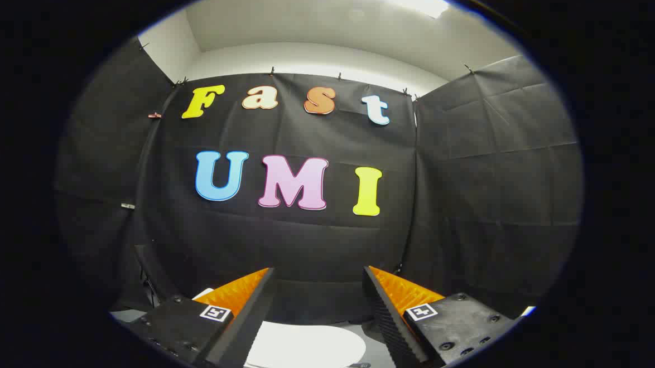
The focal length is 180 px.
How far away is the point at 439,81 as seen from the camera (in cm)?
212.7

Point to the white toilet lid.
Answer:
(306,347)

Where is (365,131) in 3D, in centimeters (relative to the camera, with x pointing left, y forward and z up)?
(-24.3, 109.4, 38.4)

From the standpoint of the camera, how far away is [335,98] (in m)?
1.080

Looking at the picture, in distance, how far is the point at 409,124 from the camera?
119.6cm

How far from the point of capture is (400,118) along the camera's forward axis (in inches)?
46.50

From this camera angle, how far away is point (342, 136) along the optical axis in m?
1.051

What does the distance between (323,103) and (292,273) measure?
1.194 meters

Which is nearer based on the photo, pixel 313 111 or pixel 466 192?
pixel 466 192

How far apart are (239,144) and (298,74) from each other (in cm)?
72.9

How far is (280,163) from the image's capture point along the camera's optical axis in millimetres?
937

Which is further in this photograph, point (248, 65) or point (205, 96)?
point (248, 65)

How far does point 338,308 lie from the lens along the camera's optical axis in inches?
33.78

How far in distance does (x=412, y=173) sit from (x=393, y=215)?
357mm

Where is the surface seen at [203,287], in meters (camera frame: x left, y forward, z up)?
(0.810, 0.754, -0.780)

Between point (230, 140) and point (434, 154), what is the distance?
1283mm

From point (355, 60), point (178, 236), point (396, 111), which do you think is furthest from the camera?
point (355, 60)

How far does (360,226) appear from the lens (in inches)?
38.47
